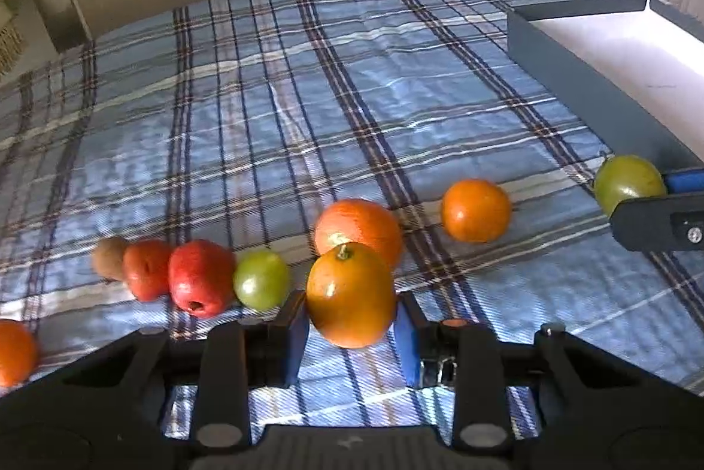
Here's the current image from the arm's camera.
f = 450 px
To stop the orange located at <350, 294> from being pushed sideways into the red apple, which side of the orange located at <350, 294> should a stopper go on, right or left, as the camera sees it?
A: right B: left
B

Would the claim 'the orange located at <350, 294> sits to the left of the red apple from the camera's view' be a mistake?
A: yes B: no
A

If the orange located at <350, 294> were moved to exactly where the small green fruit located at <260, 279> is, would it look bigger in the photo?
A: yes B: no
B

